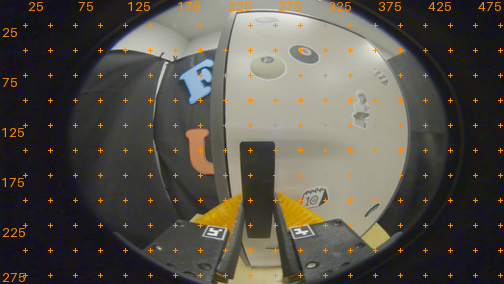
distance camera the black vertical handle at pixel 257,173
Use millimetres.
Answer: 131 mm
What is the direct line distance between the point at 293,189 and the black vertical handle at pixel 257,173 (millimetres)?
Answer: 64 mm
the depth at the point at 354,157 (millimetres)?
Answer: 152 mm
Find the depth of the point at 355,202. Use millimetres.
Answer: 163 mm
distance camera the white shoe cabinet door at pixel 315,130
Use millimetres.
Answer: 149 mm
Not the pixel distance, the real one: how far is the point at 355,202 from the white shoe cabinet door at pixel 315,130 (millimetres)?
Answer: 176 mm
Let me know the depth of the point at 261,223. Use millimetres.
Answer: 135 mm
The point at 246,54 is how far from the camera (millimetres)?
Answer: 136 mm
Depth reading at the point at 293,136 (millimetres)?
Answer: 151 mm
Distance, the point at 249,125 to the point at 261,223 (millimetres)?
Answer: 140 mm
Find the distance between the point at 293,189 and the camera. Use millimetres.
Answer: 159 mm
